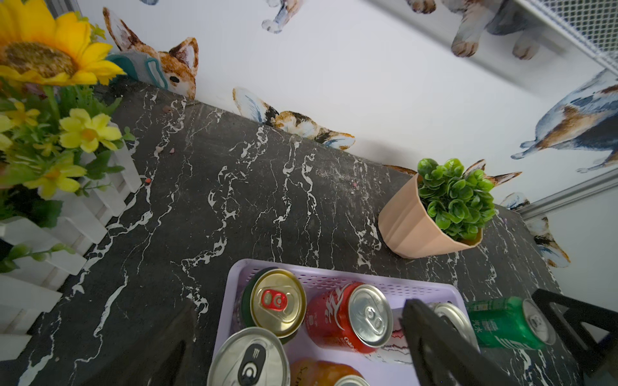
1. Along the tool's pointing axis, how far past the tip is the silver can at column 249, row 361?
1 inch
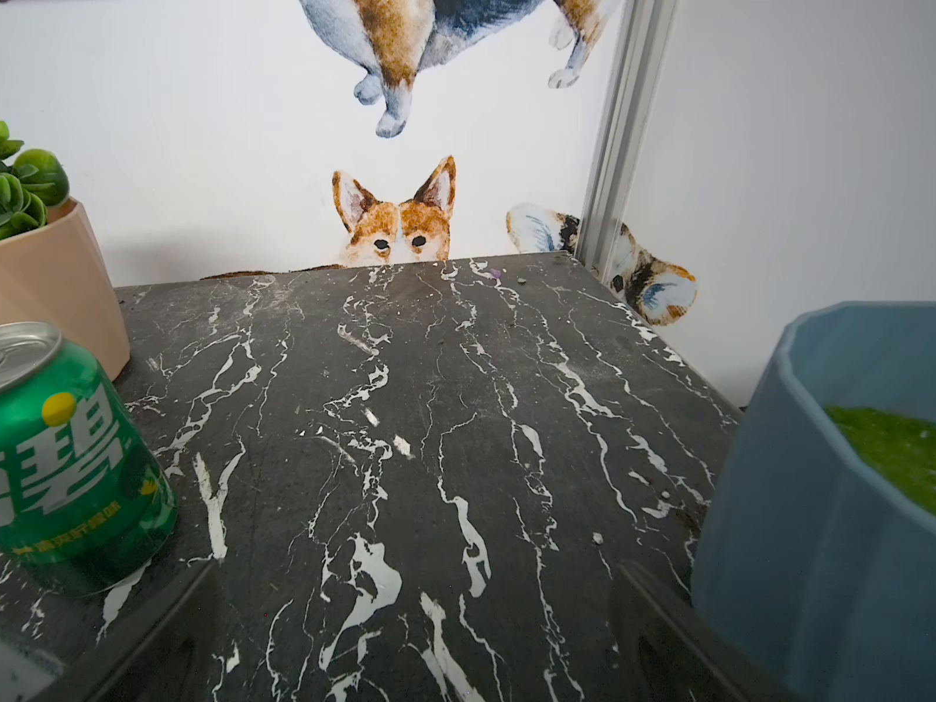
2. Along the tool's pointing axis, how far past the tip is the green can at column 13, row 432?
2 inches
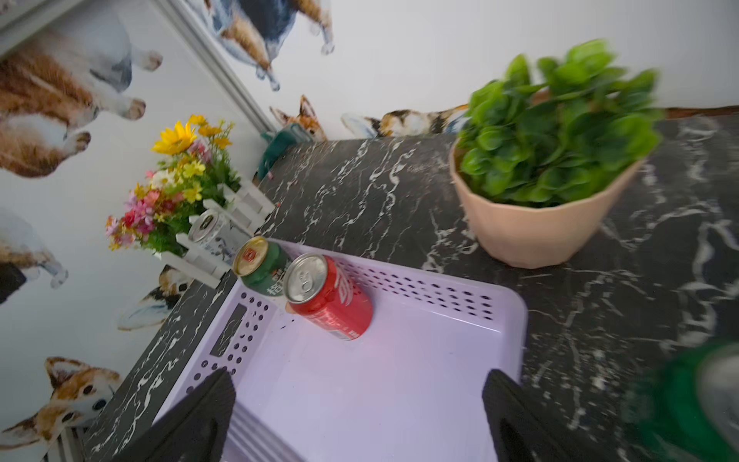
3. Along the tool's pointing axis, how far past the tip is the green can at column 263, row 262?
8 inches
